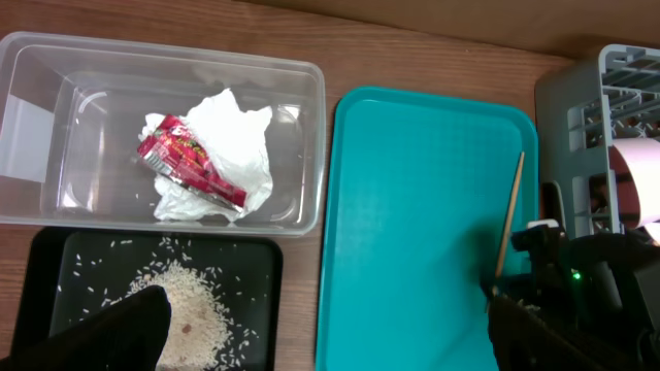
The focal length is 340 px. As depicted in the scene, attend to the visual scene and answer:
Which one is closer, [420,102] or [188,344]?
[188,344]

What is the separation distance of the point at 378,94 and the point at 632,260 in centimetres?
32.9

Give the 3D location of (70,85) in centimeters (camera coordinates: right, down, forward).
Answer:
(-31.3, -12.2, 39.8)

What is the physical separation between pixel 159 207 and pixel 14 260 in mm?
173

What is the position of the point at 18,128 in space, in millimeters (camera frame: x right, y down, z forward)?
(-317, -59, 336)

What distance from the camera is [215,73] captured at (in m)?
0.39

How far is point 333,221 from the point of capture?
0.44 meters

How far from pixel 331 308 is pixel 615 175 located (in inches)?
15.17

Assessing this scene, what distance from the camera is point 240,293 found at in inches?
16.40

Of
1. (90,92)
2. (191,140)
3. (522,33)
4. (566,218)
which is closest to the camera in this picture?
(191,140)

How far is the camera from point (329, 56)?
0.48 m

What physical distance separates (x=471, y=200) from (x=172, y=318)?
42.3 centimetres

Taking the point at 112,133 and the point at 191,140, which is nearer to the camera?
the point at 191,140

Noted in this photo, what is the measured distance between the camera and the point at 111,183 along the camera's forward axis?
0.41 m

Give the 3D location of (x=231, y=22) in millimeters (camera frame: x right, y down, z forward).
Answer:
(-139, -229, 464)

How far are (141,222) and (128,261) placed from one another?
0.05m

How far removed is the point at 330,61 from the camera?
1.569 ft

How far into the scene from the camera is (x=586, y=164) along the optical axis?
432 mm

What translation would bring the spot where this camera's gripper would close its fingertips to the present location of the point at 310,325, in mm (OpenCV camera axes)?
(-25, 144, 332)

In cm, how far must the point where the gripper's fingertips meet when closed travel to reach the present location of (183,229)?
32.4

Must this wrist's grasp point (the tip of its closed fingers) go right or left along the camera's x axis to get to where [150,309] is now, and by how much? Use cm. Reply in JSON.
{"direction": "left", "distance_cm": 4.6}

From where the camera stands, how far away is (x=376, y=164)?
465 mm

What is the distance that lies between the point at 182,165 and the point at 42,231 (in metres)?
0.17

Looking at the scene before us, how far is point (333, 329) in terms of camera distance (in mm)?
428

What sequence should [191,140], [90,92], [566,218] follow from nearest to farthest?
[191,140] → [90,92] → [566,218]

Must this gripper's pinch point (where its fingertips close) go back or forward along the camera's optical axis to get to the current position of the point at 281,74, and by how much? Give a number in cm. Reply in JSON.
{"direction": "forward", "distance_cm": 28.2}

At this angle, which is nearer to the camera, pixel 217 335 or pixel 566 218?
pixel 217 335
